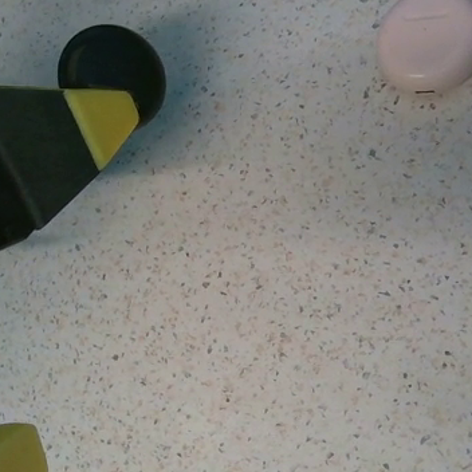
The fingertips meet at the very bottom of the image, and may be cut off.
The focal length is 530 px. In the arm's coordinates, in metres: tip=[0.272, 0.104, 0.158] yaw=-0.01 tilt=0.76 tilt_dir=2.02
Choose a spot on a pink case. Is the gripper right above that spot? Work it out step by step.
Pink case: pixel (432, 38)
Spot straight below the gripper: (435, 398)
Error right in the picture: about 0.012 m
Error up in the picture: about 0.155 m
Picture right, in the arm's axes = (cos(yaw), sin(yaw)) = (cos(-0.01), sin(-0.01)) = (1.000, -0.010)
Picture up, in the arm's axes = (-sin(yaw), cos(yaw)) = (0.010, 1.000)
Move = error right * picture right + error up * picture up = 0.012 * (1.000, -0.010) + 0.155 * (0.010, 1.000) = (0.014, 0.155) m
New position = tip + move = (0.272, 0.104) + (0.014, 0.155) = (0.286, 0.259) m
Length of the move = sqrt(0.014^2 + 0.155^2) = 0.156 m
Lined up (within 0.02 m)? 0.156 >= 0.02, so no
